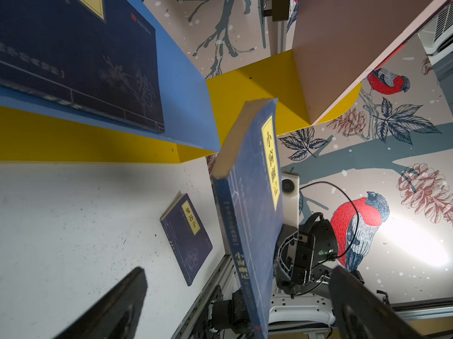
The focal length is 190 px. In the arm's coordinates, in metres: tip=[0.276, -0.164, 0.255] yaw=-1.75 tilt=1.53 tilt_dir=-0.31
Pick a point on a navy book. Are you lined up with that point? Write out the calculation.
Navy book: at (71, 52)
Spot straight below the gripper: left of the picture
Gap right in the picture ≈ -0.116 m (measured in the arm's xy plane; from this camera angle, the point appears right of the landing spot)
Gap up in the picture ≈ 0.112 m
Picture right, in the arm's axes = (cos(yaw), sin(yaw)) = (cos(-1.75), sin(-1.75)) = (-0.178, -0.984)
Picture up, in the arm's axes = (-sin(yaw), cos(yaw)) = (0.984, -0.178)
Move = gap right × picture right + gap up × picture up = -0.116 × (-0.178, -0.984) + 0.112 × (0.984, -0.178) = (0.131, 0.094) m
Goal = tip + move = (0.276, -0.164) + (0.131, 0.094) = (0.407, -0.070) m
Length of the move = √(0.131² + 0.094²) = 0.161 m
Lined up (within 0.02 m)? 0.161 ≥ 0.02, so no
